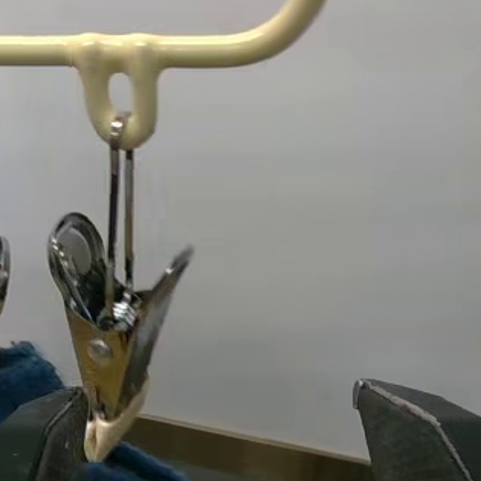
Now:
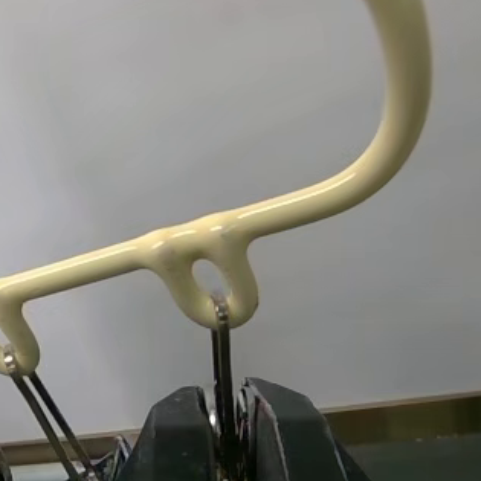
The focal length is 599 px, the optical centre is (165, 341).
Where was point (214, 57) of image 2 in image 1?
hidden
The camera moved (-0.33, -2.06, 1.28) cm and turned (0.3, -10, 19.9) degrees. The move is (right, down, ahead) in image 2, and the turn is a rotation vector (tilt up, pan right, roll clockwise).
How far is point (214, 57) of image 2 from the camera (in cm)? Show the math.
Same point in image 1: hidden, so can't triangulate
Estimated depth ≈ 70.0 cm
